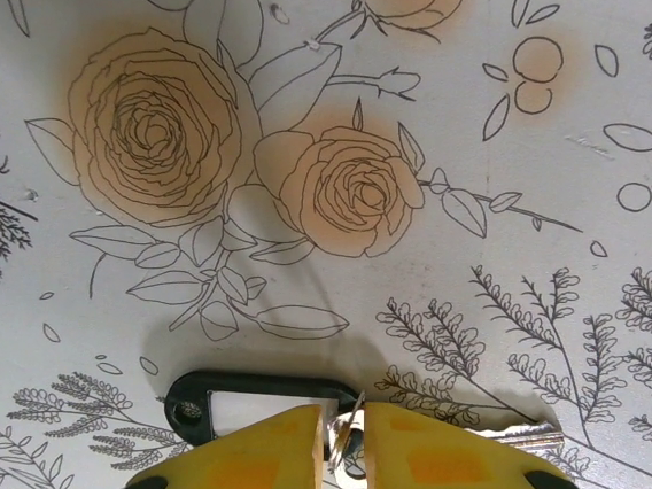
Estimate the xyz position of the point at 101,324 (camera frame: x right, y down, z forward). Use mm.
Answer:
(-52, 19, 105)

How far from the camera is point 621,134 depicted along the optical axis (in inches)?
3.20

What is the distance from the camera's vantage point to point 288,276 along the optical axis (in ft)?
0.316

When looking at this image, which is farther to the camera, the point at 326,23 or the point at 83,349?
the point at 83,349

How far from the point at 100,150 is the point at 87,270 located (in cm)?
2.7

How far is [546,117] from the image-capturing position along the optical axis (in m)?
0.082

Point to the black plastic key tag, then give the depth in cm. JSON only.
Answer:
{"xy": [261, 403], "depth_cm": 10.4}

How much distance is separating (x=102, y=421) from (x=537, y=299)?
0.107 metres

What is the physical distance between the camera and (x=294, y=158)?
0.090 meters

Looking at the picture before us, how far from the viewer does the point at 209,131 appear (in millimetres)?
91

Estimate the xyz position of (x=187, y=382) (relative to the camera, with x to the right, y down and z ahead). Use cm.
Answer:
(-3.2, 3.2, 10.4)

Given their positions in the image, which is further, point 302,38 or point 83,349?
point 83,349

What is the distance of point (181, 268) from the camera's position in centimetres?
9.9

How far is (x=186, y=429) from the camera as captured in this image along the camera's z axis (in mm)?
107

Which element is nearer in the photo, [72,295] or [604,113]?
[604,113]

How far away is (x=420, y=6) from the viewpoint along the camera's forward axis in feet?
0.264

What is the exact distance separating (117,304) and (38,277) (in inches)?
0.77

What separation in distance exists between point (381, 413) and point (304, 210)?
0.042m
